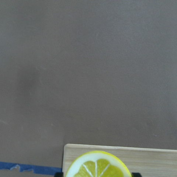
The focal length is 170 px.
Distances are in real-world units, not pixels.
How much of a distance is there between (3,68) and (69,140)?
6.03 inches

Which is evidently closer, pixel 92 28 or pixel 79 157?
pixel 79 157

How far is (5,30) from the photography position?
0.284 metres

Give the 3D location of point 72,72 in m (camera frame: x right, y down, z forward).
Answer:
(-0.025, -0.024, 0.261)

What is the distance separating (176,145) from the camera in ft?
0.754

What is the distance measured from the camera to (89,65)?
0.262m

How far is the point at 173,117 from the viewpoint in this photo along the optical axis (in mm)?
239

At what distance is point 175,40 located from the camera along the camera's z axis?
26.6 cm

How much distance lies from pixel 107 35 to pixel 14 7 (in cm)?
17.1

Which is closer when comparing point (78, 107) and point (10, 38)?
point (78, 107)

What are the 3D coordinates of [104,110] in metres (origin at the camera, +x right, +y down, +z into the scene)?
(0.023, 0.032, 0.245)

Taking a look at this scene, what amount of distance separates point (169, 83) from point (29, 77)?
0.686 ft

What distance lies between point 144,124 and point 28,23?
0.244 m

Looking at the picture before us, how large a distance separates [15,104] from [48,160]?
9.6cm

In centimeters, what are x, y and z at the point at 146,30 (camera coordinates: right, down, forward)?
(9.1, -9.3, 27.3)

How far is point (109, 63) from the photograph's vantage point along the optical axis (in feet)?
0.859

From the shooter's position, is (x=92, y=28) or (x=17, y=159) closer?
(x=17, y=159)

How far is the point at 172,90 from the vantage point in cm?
24.8

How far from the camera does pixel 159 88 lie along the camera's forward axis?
0.250m

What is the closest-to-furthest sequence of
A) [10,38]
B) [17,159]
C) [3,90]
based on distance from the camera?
[17,159] < [3,90] < [10,38]

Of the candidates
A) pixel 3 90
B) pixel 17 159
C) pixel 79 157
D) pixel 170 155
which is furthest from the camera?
pixel 3 90

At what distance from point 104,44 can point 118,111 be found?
0.353 feet

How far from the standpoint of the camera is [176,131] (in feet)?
0.768
